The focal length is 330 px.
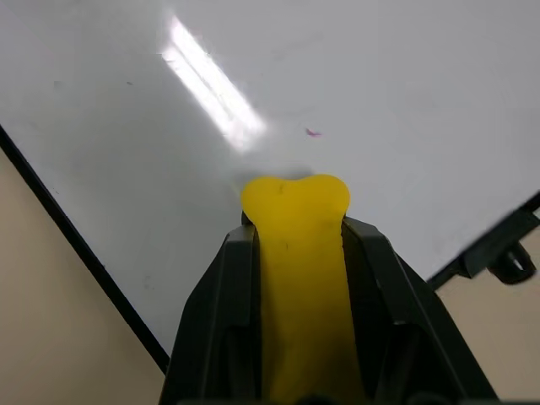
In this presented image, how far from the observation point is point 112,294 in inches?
3.99

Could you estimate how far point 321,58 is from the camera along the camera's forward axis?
118 mm

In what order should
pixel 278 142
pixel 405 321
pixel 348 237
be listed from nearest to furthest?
1. pixel 405 321
2. pixel 348 237
3. pixel 278 142

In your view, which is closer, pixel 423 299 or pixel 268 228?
pixel 423 299

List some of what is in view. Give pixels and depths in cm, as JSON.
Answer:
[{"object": "yellow eraser", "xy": [295, 253], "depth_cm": 8.9}]

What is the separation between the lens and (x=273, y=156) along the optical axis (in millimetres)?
117

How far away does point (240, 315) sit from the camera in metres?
0.062

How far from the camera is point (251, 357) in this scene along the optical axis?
0.210 feet

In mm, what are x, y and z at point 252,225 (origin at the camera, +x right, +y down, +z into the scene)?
(-4, 7, 93)

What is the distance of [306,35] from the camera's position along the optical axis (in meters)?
0.118

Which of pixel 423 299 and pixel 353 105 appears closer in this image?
pixel 423 299

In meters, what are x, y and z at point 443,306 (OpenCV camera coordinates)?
(0.036, 0.021, 0.066)

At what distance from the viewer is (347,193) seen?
99 mm

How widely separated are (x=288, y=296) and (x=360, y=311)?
1.8 centimetres

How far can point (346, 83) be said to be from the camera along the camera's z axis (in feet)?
0.390

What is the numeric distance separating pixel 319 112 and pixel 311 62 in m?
0.018

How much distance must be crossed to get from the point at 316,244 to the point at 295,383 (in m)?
0.034

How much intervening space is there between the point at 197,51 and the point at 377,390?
113 mm
